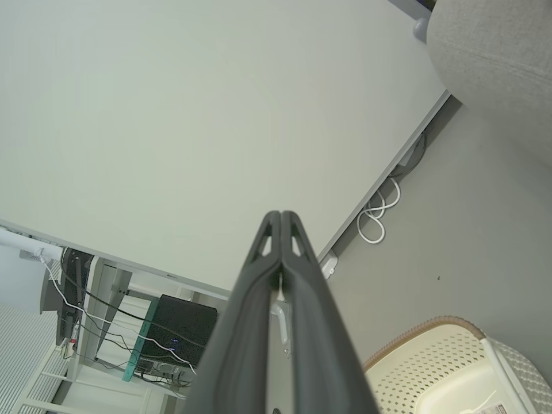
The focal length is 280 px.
the depth at pixel column 99, row 95?
a. 63.6 centimeters
b. 131.9 centimeters
Answer: a. 63.6 centimeters
Say which is more distant from the camera: pixel column 136, row 70 or pixel column 177, row 204.
a. pixel column 177, row 204
b. pixel column 136, row 70
Answer: a. pixel column 177, row 204
Work out how far pixel column 306, row 48 is from pixel column 204, row 98.
a. 25.3 centimeters
b. 11.8 centimeters
Answer: a. 25.3 centimeters
Depth to pixel column 198, row 27, please.
a. 156.5 centimeters
b. 56.9 centimeters
c. 94.3 centimeters
Answer: b. 56.9 centimeters
Distance of pixel column 204, row 98 from the lens?
a. 105.0 centimeters
b. 170.5 centimeters
c. 276.6 centimeters
d. 64.7 centimeters
Answer: d. 64.7 centimeters
